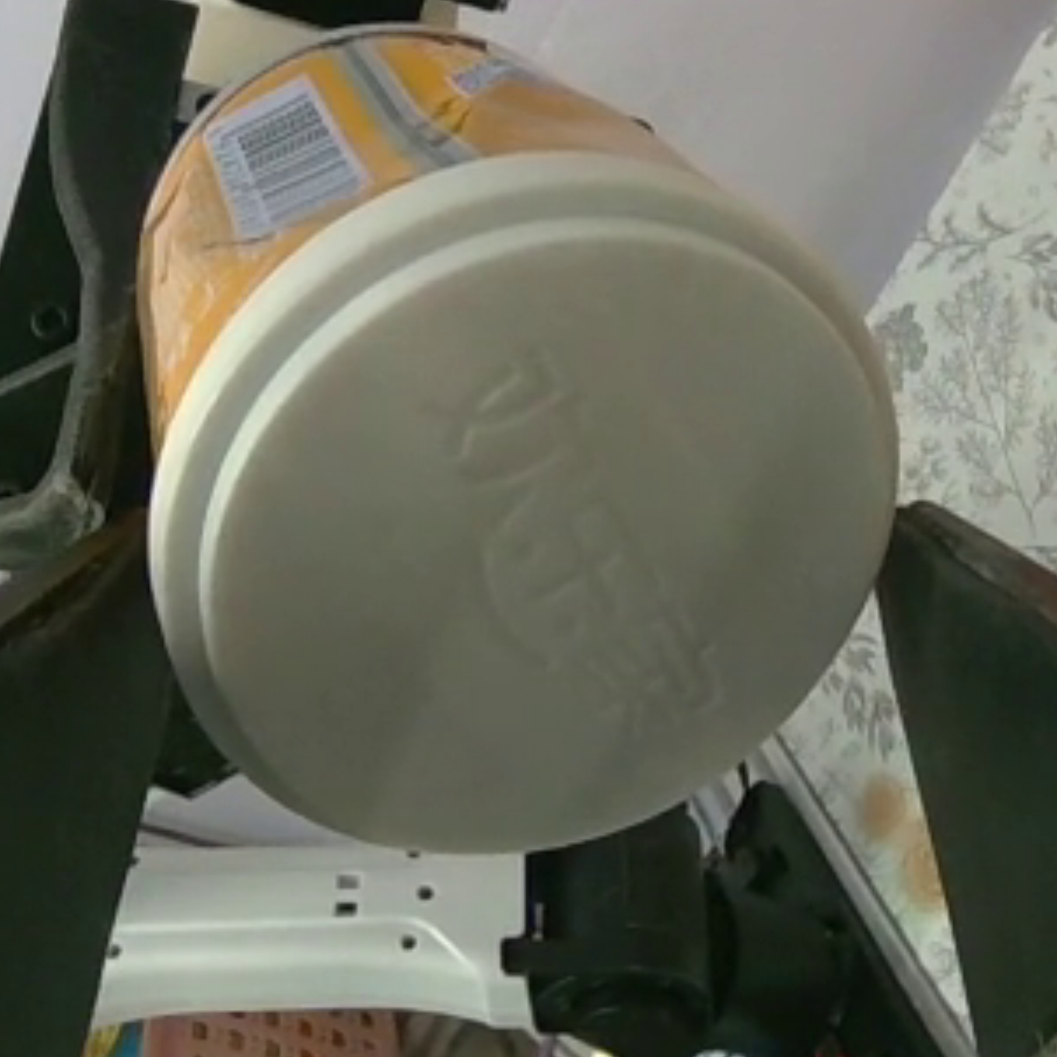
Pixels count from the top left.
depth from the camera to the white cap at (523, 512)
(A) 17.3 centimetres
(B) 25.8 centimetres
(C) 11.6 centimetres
C
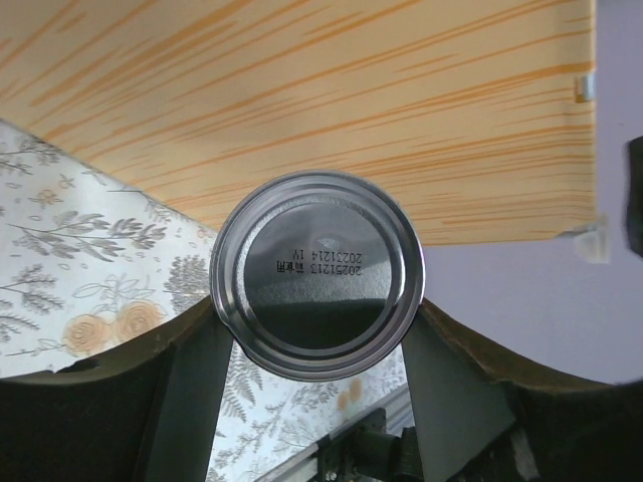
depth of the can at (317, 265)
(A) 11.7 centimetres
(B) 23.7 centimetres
A
